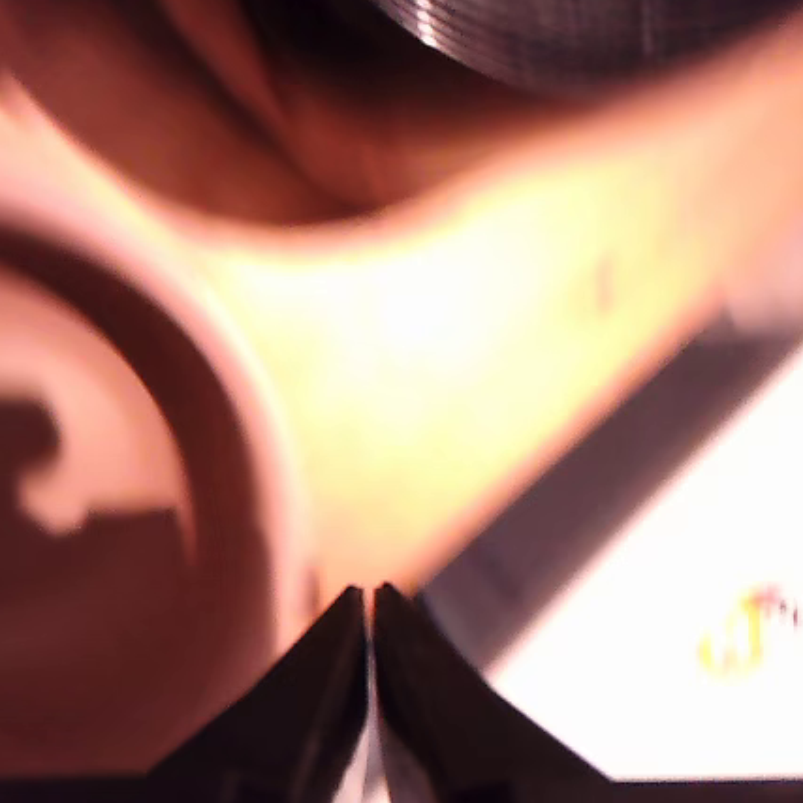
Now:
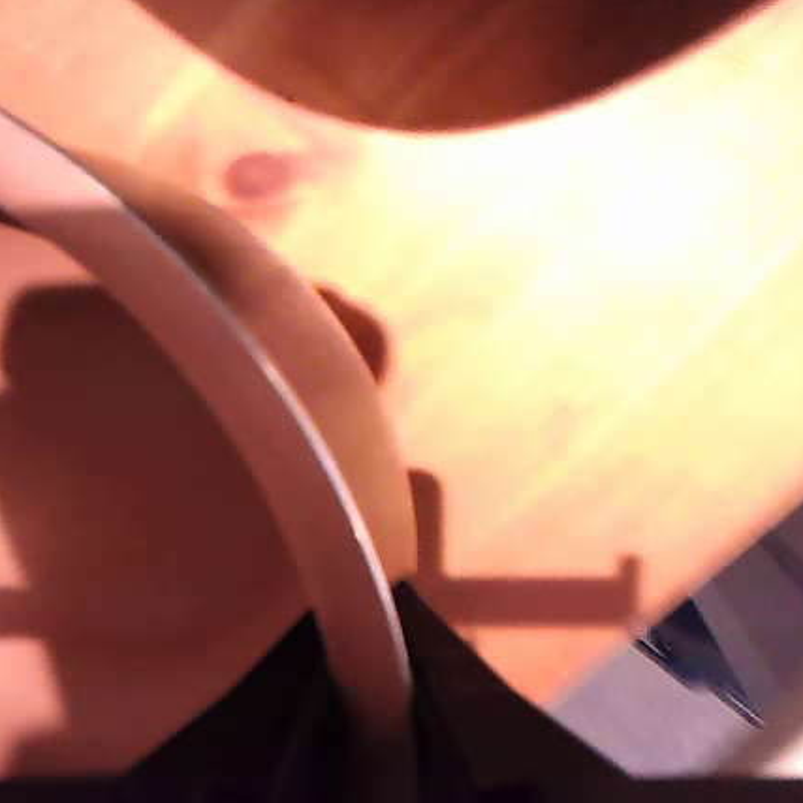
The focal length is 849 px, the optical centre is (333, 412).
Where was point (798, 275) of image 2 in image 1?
[503, 343]
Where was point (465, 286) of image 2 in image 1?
[291, 337]
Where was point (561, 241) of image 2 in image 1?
[356, 310]
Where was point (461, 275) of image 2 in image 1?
[288, 328]
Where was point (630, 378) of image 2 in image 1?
[399, 407]
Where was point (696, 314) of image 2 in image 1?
[441, 366]
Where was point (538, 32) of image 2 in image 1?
[344, 171]
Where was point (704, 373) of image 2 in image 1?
[446, 405]
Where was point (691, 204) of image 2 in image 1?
[438, 292]
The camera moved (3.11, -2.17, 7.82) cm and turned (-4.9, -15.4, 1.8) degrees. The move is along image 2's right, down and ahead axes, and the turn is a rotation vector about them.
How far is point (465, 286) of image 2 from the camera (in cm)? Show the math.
In image 1: (291, 337)
Lens distortion: small
Corrected for the turn = (291, 337) rotated by (4.9, 15.4, -1.8) degrees = (520, 258)
Shift in x = 520 - 465 = 55 px
Pixels from centre = 520 - 333 = 187 px
Depth = (focal length · move right - pixels from centre · move ahead) / shift = (849 · 3.11 - 187 · 7.82) / 55 = (2640.39 - 1462.34) / 55 = 1178.05 / 55 = 21.4 cm
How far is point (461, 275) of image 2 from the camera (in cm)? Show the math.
In image 1: (288, 328)
Lens distortion: small
Corrected for the turn = (288, 328) rotated by (4.9, 15.4, -1.8) degrees = (516, 249)
Shift in x = 516 - 461 = 55 px
Pixels from centre = 516 - 333 = 183 px
Depth = (focal length · move right - pixels from centre · move ahead) / shift = (849 · 3.11 - 183 · 7.82) / 55 = (2640.39 - 1431.06) / 55 = 1209.33 / 55 = 22.0 cm
